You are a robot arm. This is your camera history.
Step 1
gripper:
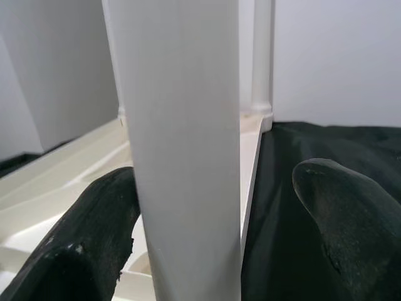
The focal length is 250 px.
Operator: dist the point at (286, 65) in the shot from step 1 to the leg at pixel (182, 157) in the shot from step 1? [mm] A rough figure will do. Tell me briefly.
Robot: Close to 486 mm.
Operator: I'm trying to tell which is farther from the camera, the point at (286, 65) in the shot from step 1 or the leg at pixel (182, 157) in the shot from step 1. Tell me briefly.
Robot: I think the point at (286, 65) in the shot from step 1.
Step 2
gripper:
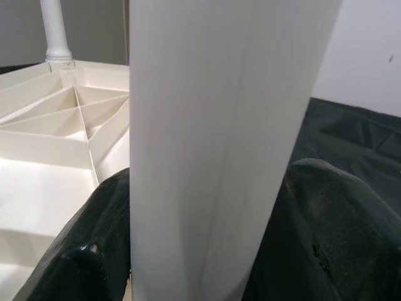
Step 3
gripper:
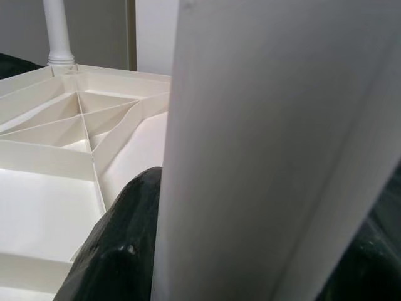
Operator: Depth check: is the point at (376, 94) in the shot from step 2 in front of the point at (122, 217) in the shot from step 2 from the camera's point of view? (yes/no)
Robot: No
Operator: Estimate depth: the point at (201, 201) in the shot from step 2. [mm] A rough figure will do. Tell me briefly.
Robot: I'd say 56 mm.
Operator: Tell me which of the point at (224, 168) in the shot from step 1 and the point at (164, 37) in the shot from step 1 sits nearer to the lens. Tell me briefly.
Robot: It looks like the point at (164, 37) in the shot from step 1 is nearer.
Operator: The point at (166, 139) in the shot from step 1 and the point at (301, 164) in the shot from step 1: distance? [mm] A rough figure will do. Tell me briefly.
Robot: It's about 53 mm.
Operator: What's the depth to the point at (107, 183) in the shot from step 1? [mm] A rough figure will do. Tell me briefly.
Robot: It's roughly 74 mm from the lens.
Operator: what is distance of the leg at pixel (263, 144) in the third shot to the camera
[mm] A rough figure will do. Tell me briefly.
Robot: The camera is 50 mm from the leg at pixel (263, 144) in the third shot.
